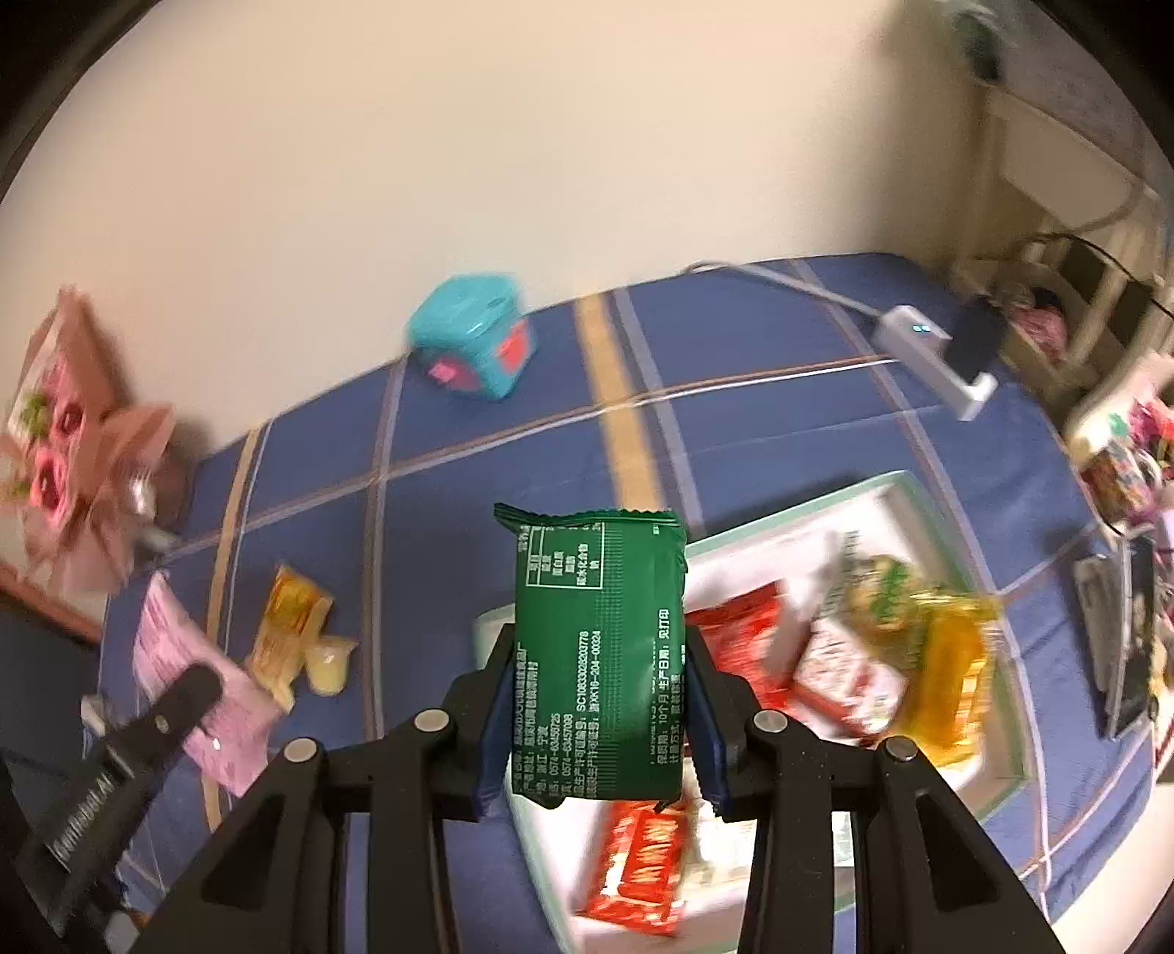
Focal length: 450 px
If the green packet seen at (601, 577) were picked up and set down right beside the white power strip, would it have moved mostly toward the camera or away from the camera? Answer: Away from the camera.
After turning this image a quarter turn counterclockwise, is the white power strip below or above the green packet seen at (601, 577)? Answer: Above.
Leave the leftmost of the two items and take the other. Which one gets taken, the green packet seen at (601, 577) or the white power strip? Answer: The white power strip.
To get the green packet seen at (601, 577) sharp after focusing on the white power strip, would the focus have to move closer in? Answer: Yes.
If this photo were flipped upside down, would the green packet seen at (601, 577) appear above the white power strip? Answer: Yes.
